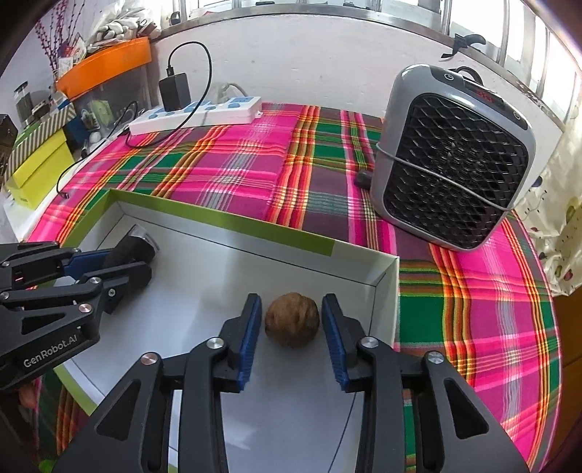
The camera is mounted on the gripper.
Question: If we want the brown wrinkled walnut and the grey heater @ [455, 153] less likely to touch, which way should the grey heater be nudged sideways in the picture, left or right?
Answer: Right

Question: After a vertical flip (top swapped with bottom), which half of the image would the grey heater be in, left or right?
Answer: Right

